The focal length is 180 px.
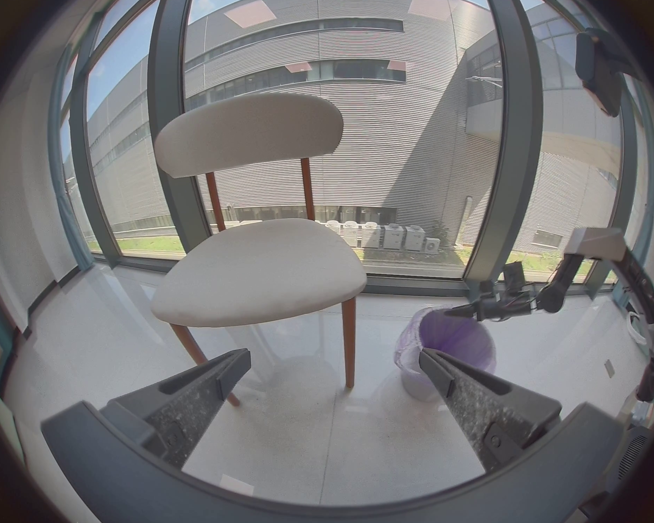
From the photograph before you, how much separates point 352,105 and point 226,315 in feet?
2.47

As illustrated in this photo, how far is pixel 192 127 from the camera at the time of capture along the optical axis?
11.64 inches

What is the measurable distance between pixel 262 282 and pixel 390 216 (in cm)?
66.5

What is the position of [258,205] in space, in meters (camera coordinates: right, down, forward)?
(-0.329, -0.271, 0.826)

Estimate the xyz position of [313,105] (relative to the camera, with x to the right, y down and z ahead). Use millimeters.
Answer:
(-31, -366, 347)

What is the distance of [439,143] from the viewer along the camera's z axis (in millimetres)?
557

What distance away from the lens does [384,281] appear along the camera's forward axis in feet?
2.86

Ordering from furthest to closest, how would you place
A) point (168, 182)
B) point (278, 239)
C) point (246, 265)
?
point (168, 182) > point (278, 239) > point (246, 265)

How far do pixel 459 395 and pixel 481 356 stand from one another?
20.12 inches

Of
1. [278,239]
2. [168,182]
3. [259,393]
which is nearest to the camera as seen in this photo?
[278,239]

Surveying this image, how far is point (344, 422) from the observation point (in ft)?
1.36

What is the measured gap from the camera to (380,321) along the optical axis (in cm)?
72.8

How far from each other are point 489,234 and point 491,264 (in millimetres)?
133

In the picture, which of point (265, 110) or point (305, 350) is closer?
point (265, 110)

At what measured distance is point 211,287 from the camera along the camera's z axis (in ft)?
0.86

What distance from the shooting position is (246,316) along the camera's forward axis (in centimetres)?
23.0

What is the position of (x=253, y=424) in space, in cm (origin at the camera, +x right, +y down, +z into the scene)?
(-21.9, 47.9, 39.8)

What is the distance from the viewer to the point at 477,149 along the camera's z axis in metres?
0.53

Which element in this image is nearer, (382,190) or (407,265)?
(382,190)

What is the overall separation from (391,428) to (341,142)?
976mm

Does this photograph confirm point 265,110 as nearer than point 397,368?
Yes

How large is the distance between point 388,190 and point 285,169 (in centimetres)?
43.8

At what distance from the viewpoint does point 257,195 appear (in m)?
0.80
